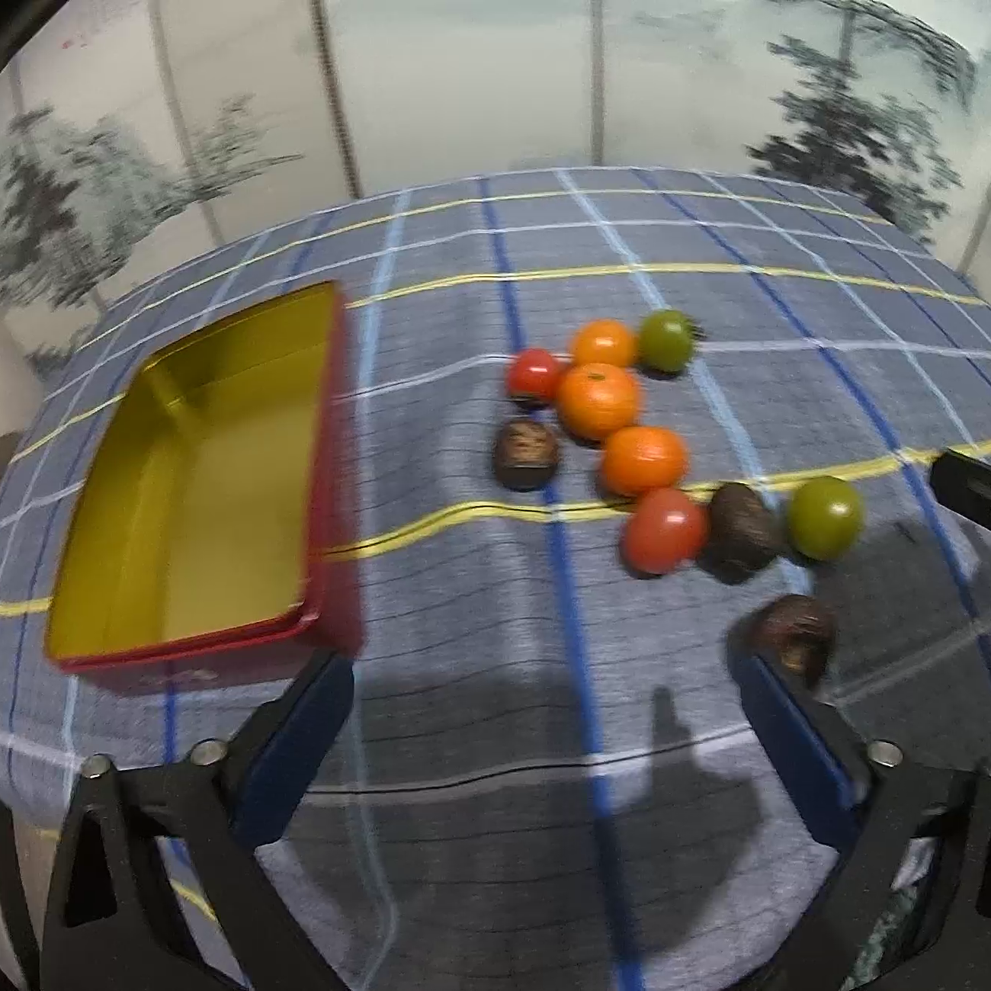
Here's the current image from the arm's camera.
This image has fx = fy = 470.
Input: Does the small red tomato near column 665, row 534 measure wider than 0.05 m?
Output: no
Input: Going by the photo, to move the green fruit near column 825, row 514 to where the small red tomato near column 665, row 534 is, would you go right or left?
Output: left
